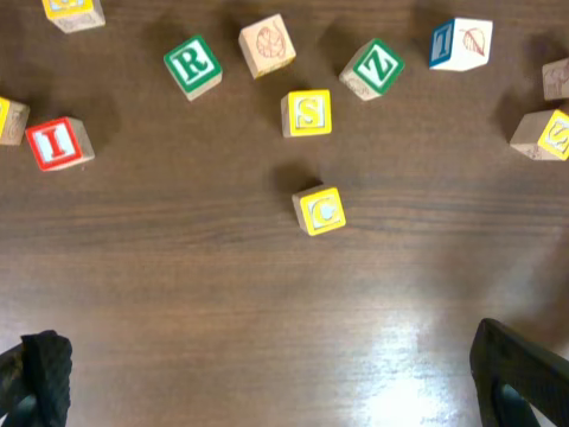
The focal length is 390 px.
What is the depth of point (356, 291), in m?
0.335
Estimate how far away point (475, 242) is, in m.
0.342
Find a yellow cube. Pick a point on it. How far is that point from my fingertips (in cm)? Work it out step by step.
Where the fingertips would meet: pixel (255, 350), depth ~ 9.5 cm
Yellow cube: pixel (318, 203), depth ~ 28.7 cm
Forward = object depth - fingertip depth = 28.7 - 9.5 = 19.2 cm
Right of the fingertips ~ 4.5 cm
Down from the fingertips ~ -4.2 cm
Straight-line distance = sqrt(forward**2 + right**2 + down**2) = sqrt(19.2**2 + 4.5**2 + (-4.2)**2) = 20.2 cm
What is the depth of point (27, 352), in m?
0.080
